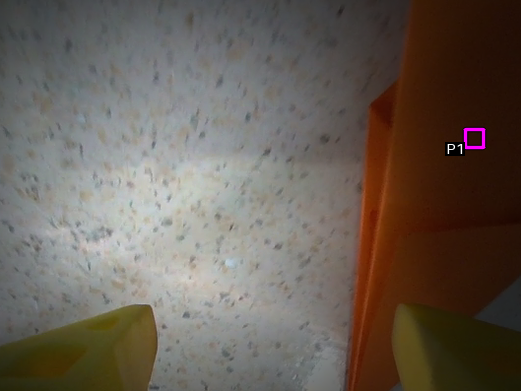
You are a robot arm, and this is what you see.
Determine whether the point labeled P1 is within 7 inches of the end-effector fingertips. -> Yes
